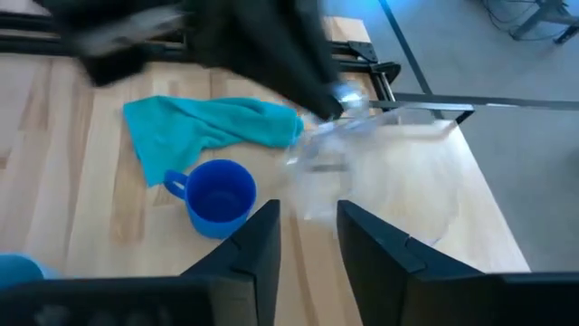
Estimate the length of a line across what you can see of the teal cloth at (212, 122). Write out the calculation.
Actual span ≈ 23.5 cm
Opposite edges: (134, 146), (277, 104)
Apparent span = sqrt((277 - 134)^2 + (146 - 104)^2) = 149 px
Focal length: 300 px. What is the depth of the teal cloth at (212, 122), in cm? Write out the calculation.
Distance = focal length * actual span / apparent span = 300 * 23.5 / 149 = 47.3 cm
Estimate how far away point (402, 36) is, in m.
2.314
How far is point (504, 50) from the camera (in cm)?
259.0
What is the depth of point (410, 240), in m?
0.075
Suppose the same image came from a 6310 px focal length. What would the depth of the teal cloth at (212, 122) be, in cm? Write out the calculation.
Distance = focal length * actual span / apparent span = 6310 * 23.5 / 149 = 995.2 cm
